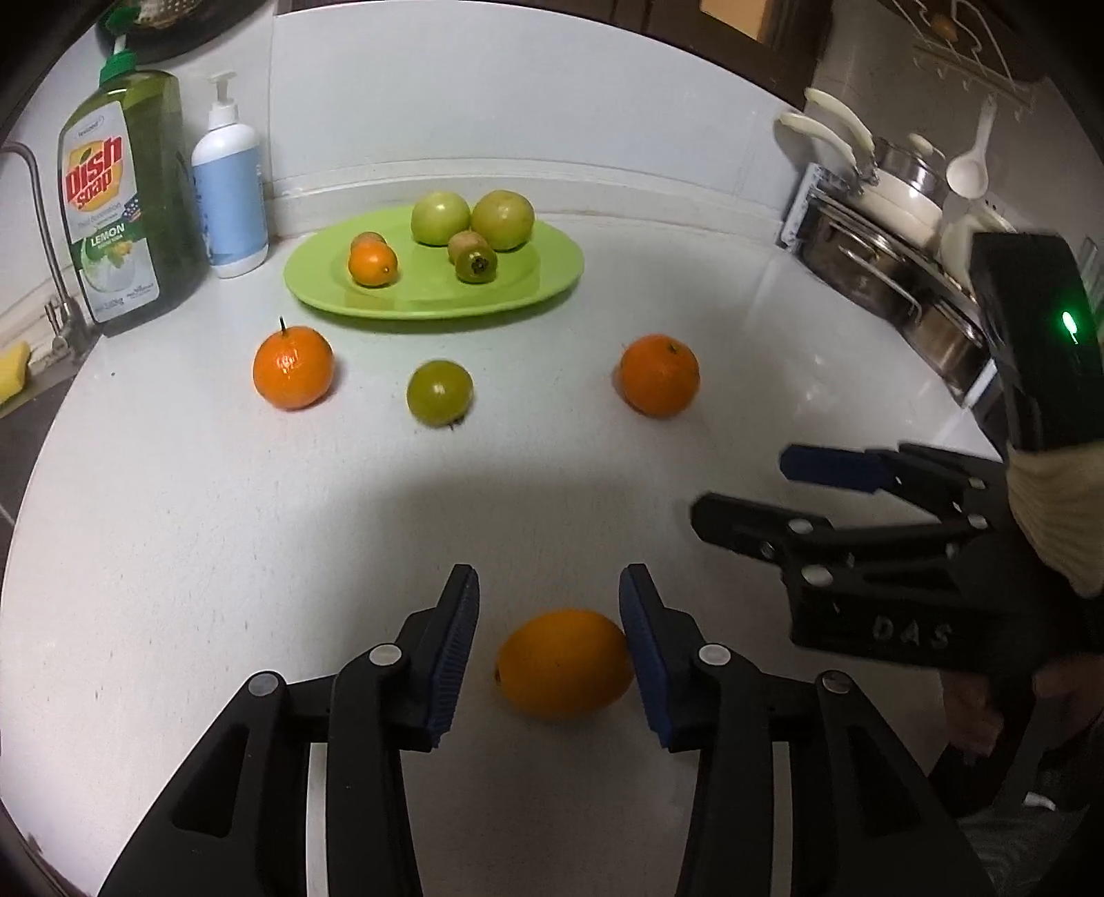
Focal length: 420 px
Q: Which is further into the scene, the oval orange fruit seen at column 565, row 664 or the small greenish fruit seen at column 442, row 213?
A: The small greenish fruit, by depth.
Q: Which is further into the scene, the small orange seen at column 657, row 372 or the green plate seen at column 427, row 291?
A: The green plate, by depth.
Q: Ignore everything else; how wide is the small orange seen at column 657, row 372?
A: The small orange seen at column 657, row 372: about 0.040 m.
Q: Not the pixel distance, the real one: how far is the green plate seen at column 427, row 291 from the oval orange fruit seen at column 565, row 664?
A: roughly 0.244 m
